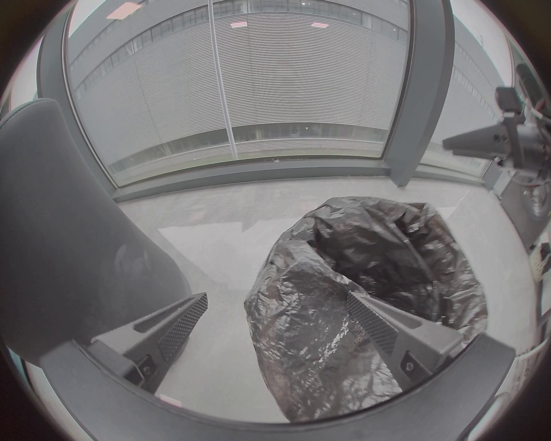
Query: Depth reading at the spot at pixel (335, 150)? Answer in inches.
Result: 22.7
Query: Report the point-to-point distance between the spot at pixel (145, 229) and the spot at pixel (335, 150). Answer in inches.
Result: 32.5
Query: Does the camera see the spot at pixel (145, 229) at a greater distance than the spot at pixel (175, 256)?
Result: Yes
